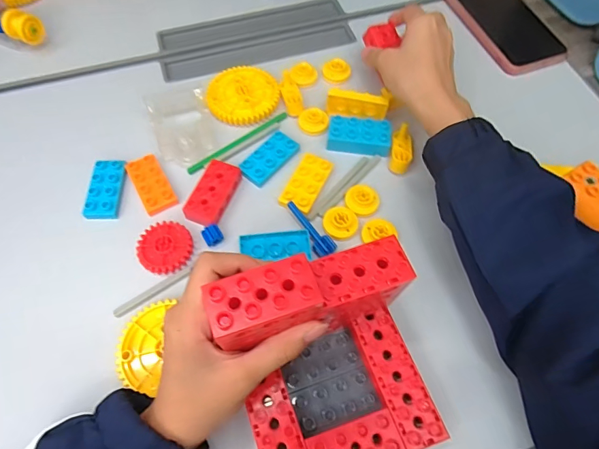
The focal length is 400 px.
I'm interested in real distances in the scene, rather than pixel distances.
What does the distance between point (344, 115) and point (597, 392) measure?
0.305 metres

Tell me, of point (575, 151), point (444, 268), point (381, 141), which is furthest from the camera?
point (575, 151)

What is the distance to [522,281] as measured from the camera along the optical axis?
27.9 cm

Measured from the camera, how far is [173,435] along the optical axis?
240 mm

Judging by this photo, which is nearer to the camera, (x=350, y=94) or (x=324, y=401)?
(x=324, y=401)

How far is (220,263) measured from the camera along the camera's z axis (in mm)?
239

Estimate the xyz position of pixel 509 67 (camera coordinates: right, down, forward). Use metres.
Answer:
(0.240, -0.181, 0.472)

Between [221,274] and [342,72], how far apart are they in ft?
1.036

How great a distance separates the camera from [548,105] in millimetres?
512

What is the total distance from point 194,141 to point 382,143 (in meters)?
0.191

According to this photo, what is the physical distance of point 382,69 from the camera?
0.398 m

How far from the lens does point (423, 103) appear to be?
356 mm

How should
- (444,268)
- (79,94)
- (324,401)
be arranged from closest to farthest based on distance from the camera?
(324,401) < (444,268) < (79,94)

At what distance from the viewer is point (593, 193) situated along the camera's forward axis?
336 mm

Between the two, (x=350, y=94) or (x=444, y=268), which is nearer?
(x=444, y=268)

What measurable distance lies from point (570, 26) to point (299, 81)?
1539mm

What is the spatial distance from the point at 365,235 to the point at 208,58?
30.4 cm

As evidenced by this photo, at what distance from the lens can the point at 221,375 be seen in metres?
0.239

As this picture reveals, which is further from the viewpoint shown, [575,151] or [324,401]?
[575,151]

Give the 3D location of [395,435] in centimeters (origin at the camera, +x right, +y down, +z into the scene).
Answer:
(6.5, 14.5, 27.7)

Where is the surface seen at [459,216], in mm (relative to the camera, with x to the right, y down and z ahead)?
(119, -6, 306)

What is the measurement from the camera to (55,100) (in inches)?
17.38

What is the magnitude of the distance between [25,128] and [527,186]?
0.492m
